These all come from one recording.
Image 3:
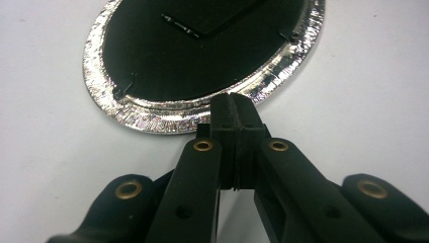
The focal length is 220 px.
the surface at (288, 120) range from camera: 113 mm
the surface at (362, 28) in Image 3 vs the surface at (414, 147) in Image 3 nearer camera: The surface at (414, 147) in Image 3
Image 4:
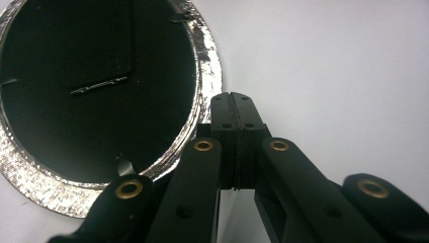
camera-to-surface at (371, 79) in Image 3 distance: 123 mm
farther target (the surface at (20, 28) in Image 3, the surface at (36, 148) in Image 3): The surface at (20, 28) in Image 3
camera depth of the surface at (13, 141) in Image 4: 115 mm
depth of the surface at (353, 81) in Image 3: 123 mm
